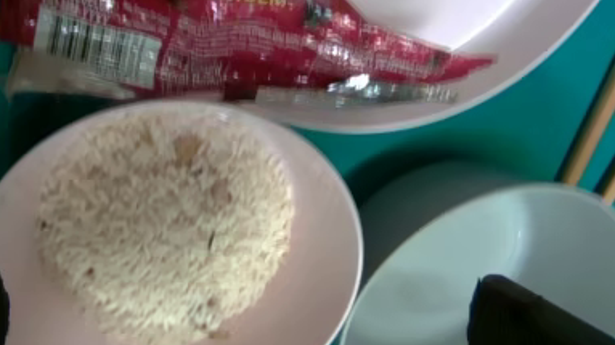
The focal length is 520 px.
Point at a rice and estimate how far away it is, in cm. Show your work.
Location: (166, 220)
Edge pixels: (80, 304), (257, 138)
Apparent size = √((257 − 80)² + (304 − 138)²) = 243 px
True size ≈ 9.0 cm
Distance from the camera = focal length × true size ÷ apparent size = 520 × 9.0 ÷ 243 = 19.3 cm
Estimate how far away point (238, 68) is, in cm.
14.8
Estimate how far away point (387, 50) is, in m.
0.147
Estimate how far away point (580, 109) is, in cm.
22.1
